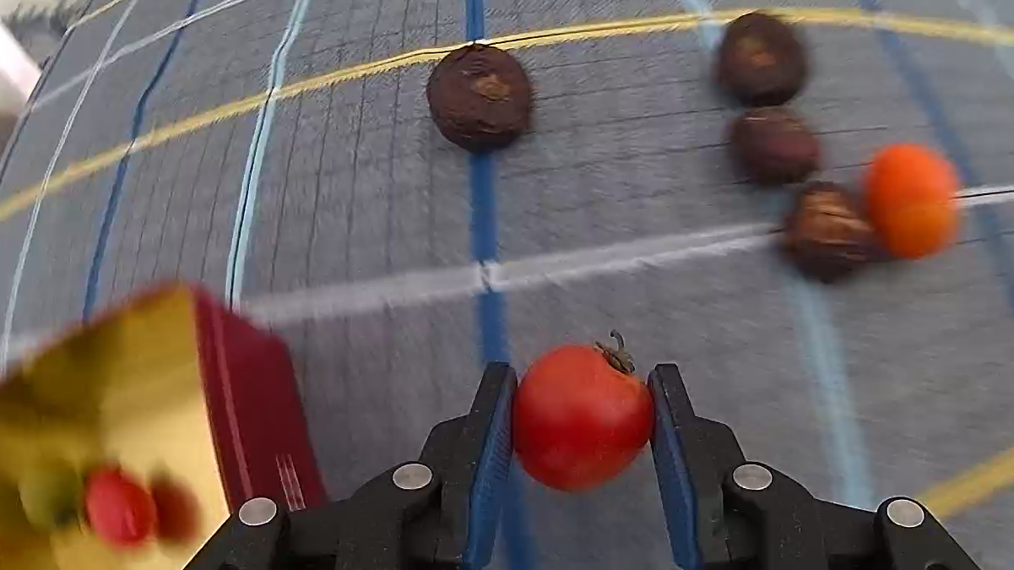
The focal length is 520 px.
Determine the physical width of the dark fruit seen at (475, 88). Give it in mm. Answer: 36
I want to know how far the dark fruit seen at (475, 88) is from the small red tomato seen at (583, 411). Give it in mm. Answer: 118
